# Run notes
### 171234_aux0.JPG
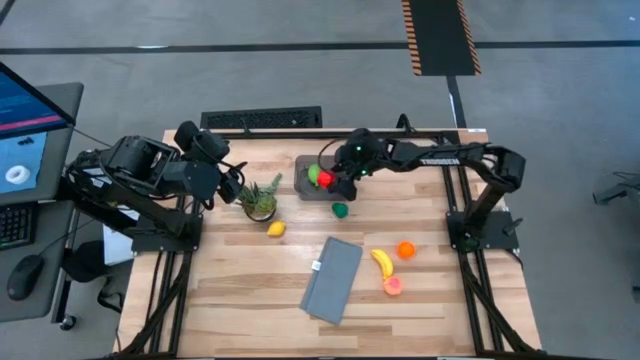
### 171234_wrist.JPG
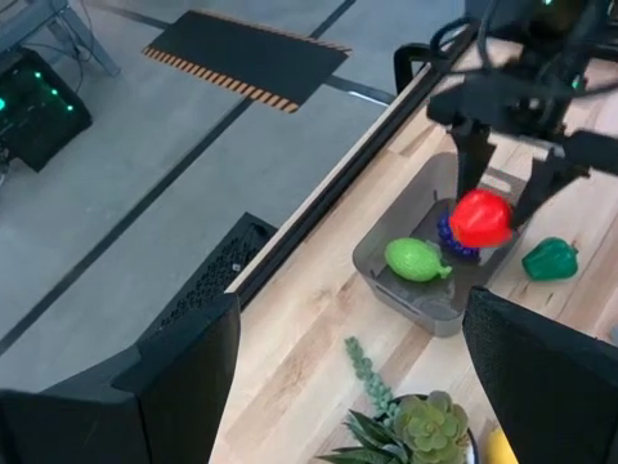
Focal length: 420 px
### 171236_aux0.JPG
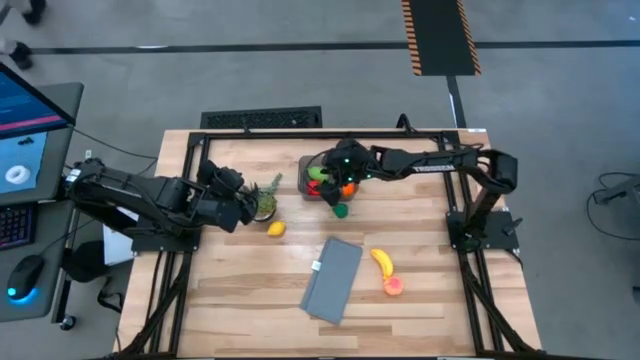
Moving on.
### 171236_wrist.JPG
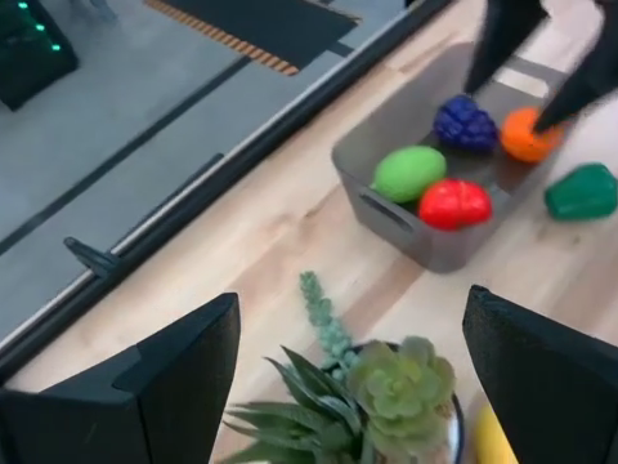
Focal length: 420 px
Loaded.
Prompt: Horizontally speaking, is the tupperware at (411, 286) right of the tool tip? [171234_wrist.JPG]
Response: yes

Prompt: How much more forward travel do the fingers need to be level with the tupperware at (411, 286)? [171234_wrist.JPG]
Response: 376mm

